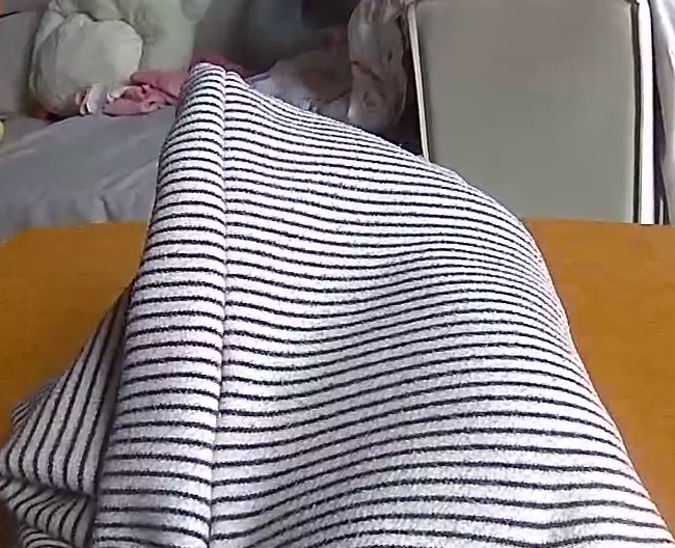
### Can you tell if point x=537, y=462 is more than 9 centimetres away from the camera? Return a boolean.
true

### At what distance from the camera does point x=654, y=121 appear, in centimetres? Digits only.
80.2

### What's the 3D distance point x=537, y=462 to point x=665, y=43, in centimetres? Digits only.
74.1

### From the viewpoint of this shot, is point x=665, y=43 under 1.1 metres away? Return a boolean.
true

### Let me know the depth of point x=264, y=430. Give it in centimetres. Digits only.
15.4

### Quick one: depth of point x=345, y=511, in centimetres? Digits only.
13.7

